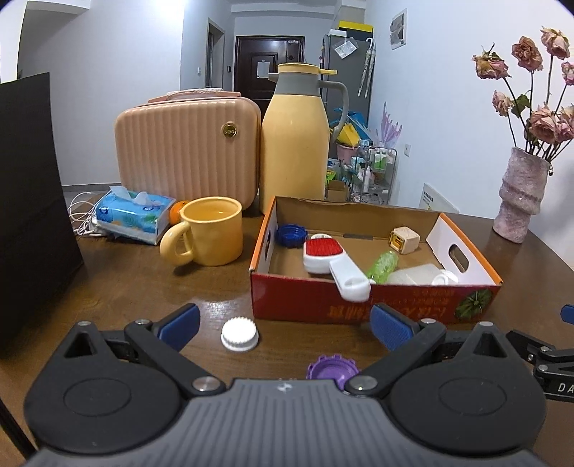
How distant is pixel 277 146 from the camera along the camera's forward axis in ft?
1.575

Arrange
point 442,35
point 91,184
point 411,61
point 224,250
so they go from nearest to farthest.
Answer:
point 224,250 → point 442,35 → point 411,61 → point 91,184

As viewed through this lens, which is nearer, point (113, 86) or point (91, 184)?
point (113, 86)

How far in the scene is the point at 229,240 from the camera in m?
0.391

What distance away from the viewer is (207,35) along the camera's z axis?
2.551 m

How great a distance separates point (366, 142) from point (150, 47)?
238.2 centimetres

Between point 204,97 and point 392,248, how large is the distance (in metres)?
0.462

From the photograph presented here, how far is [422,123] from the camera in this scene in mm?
1499

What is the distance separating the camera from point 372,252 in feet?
1.490

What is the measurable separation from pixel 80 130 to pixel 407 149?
3499mm

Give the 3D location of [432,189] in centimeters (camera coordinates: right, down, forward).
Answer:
(85.3, -29.0, 137.3)

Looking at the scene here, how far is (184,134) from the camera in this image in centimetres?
45.5

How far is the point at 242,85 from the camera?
4052 millimetres

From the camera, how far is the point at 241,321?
0.939ft

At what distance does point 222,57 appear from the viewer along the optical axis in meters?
3.304

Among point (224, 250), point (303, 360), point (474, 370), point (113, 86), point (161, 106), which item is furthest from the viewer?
point (113, 86)

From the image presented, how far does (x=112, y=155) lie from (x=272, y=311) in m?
3.167

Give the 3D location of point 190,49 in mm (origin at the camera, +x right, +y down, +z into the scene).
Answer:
(-1026, -2050, 2222)

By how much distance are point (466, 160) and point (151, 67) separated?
2816 mm

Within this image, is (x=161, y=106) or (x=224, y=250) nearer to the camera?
(x=224, y=250)

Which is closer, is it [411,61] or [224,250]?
[224,250]

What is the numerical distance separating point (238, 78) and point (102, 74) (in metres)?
2.497

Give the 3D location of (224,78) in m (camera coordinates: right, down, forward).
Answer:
(-0.964, -2.542, 3.609)
